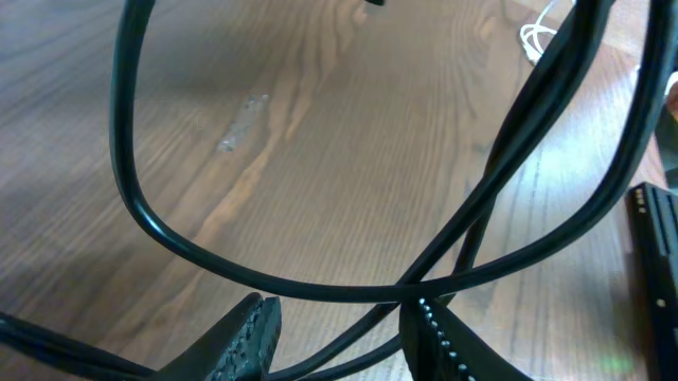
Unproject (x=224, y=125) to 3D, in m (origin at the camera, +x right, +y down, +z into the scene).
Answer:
(-0.109, -0.061, 0.319)

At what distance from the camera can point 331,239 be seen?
28.6cm

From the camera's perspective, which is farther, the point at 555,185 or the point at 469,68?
the point at 469,68

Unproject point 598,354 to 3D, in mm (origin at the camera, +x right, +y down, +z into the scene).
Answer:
(220, 141, 293)

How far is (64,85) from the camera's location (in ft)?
0.981

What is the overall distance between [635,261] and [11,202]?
22.01 inches

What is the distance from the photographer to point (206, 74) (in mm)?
346

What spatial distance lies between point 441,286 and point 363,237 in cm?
19.9

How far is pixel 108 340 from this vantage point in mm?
212

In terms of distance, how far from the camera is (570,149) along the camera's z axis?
0.430m

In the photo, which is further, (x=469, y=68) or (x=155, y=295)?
(x=469, y=68)

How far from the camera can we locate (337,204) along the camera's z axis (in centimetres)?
30.5

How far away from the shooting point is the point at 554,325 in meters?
0.297

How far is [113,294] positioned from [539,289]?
34.3 cm

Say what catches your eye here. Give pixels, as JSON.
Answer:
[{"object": "black cable", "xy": [317, 288]}, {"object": "white cable", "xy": [535, 38]}]

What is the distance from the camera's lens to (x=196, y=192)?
278mm

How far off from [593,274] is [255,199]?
33.3cm

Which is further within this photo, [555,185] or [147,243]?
[555,185]
